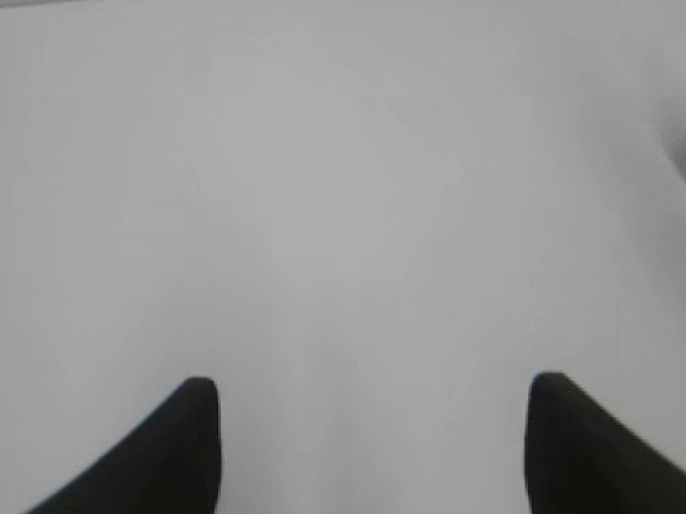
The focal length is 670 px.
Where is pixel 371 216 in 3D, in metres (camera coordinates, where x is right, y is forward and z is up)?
(0.021, 0.480, 0.029)

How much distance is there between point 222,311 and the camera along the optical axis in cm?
43.4

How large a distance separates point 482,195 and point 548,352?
134mm

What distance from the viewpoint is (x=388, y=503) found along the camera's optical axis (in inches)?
13.87

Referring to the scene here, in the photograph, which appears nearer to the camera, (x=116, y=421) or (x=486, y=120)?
(x=116, y=421)

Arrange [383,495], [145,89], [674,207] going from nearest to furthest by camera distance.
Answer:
[383,495] < [674,207] < [145,89]

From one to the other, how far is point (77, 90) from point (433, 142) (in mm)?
314

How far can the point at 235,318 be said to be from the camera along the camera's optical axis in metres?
0.430

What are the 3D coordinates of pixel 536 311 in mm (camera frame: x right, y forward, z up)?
(122, 421, -34)

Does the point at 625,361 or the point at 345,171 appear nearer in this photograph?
the point at 625,361

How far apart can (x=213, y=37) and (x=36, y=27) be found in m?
0.178

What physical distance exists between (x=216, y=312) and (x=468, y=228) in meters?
0.181

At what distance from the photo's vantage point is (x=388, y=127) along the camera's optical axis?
0.540 m

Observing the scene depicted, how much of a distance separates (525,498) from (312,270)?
0.190 metres

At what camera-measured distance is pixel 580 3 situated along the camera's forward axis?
2.113 feet

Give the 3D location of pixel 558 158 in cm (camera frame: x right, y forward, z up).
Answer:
(16.5, 50.8, 7.5)

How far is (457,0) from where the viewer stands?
2.156 ft

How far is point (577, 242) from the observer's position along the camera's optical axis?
45.5 cm

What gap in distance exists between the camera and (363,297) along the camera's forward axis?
43.4cm

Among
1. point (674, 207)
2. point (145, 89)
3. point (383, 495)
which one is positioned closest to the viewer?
point (383, 495)

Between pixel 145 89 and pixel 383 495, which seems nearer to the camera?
pixel 383 495

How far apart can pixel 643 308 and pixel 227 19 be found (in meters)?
0.464

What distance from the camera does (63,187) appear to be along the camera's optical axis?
1.683 ft
